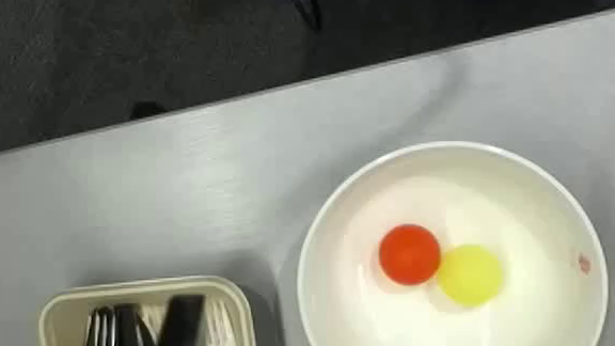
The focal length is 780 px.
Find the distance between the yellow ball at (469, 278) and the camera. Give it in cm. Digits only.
49.2
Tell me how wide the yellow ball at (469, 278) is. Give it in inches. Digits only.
1.5
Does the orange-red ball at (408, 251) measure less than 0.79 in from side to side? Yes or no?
no
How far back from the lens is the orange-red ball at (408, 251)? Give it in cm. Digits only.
49.6
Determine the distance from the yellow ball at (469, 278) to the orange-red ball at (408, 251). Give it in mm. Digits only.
41
